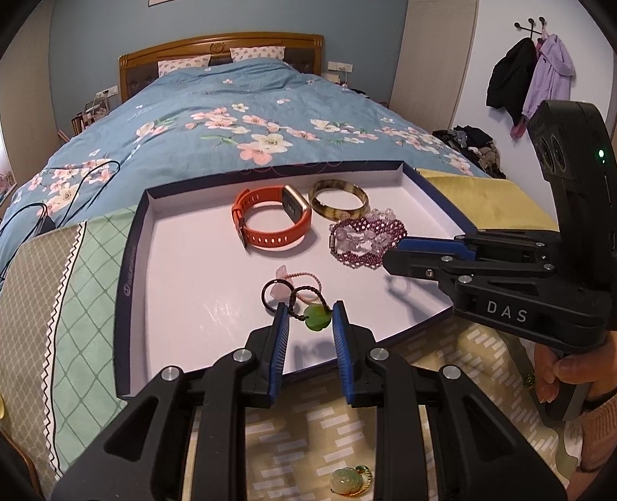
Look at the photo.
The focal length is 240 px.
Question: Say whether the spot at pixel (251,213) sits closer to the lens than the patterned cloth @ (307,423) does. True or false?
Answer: false

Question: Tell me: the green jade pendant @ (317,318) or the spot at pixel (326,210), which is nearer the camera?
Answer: green jade pendant @ (317,318)

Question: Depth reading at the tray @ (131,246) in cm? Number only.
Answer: 14.4

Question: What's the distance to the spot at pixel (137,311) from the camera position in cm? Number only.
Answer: 12.9

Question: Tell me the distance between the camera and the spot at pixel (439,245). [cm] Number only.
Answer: 14.8

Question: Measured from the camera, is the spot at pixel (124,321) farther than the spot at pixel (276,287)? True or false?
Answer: false

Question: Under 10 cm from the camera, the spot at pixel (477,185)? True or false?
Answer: false

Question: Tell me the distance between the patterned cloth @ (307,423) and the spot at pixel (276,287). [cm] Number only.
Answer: 8.9

